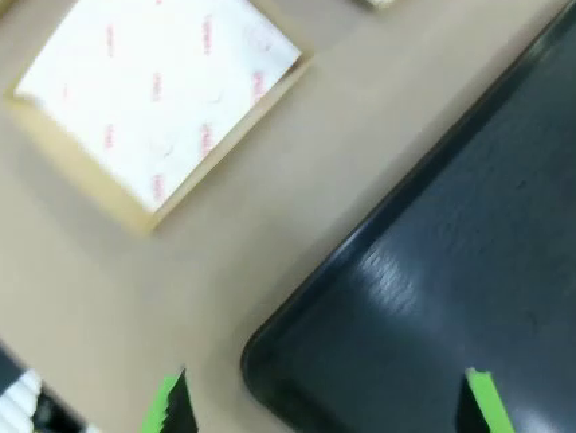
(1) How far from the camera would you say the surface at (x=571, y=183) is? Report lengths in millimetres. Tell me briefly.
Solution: Looking through the camera, the surface at (x=571, y=183) is about 290 millimetres away.
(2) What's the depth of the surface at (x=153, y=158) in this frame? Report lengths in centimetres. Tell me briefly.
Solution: From where the picture was taken, the surface at (x=153, y=158) is about 29 centimetres away.
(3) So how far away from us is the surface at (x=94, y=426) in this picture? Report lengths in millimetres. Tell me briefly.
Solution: From the viewpoint of this photo, the surface at (x=94, y=426) is 299 millimetres away.
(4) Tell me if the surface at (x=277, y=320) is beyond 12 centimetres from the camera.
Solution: yes
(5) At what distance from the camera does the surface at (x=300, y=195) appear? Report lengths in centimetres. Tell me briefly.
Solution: The surface at (x=300, y=195) appears at a camera distance of 29 centimetres.
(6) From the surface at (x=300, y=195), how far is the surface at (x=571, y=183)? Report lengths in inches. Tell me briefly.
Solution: Between the surface at (x=300, y=195) and the surface at (x=571, y=183), the distance is 7 inches.
